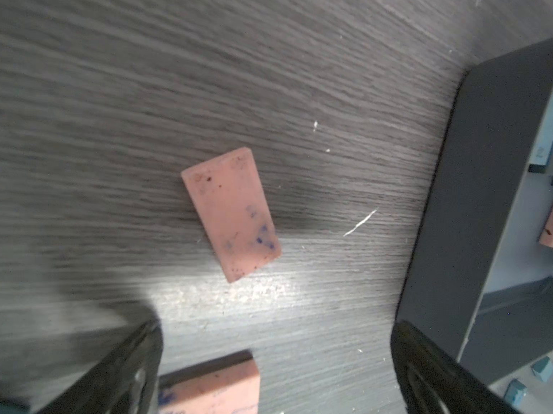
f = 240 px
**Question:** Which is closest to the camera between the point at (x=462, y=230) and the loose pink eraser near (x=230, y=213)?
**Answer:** loose pink eraser near (x=230, y=213)

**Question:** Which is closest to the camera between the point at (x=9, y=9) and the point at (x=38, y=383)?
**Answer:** point at (x=9, y=9)

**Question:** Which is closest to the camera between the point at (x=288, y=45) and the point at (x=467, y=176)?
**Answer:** point at (x=288, y=45)

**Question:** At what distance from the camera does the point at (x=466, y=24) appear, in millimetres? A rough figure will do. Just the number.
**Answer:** 125

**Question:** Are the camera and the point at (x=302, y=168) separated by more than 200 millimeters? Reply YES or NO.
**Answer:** NO

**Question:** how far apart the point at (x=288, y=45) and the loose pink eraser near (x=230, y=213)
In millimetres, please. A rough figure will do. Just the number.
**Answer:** 63

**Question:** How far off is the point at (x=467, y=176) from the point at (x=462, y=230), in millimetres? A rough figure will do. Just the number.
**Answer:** 27

